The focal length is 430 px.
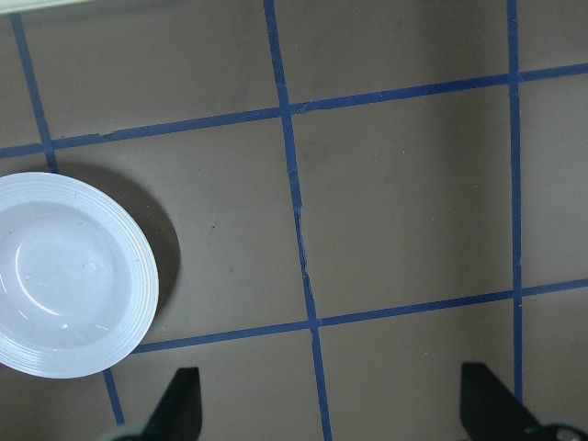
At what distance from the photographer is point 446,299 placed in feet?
1.615

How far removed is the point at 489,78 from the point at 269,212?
0.872 ft

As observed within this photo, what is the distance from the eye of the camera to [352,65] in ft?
1.408

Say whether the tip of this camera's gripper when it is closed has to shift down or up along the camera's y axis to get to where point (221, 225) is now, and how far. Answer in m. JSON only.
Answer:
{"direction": "up", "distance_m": 0.052}

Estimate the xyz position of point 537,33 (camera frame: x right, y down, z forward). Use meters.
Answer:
(0.244, -0.189, 0.428)

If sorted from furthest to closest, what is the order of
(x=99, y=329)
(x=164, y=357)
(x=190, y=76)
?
(x=164, y=357) > (x=99, y=329) > (x=190, y=76)

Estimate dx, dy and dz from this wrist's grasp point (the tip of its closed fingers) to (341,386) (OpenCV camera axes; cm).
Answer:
(4.3, 14.2, 35.3)

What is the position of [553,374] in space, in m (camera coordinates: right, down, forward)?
(0.315, 0.188, 0.520)

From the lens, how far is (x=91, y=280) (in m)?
0.464

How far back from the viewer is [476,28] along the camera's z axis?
425 mm

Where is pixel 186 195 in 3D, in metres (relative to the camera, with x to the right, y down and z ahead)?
(-0.116, -0.027, 0.453)

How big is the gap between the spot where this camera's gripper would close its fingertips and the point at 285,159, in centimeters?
31.4

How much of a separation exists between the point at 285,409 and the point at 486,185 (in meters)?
0.350

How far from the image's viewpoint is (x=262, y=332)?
0.493m

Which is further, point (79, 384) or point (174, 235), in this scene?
point (79, 384)

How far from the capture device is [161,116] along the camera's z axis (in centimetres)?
43.4

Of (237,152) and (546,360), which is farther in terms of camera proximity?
(546,360)

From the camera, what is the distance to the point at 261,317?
1.603ft

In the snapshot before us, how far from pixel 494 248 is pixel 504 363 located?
14.8cm

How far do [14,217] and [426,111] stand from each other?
43.4 centimetres

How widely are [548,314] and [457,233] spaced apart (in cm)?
15.5

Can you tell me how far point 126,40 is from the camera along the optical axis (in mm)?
416

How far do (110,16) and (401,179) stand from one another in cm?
33.2

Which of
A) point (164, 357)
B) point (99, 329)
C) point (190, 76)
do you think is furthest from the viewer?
point (164, 357)

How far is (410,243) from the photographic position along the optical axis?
18.71 inches

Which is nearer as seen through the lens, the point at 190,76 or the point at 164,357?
the point at 190,76

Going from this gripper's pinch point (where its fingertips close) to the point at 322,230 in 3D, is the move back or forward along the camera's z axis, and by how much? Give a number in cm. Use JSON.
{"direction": "forward", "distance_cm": 30.8}
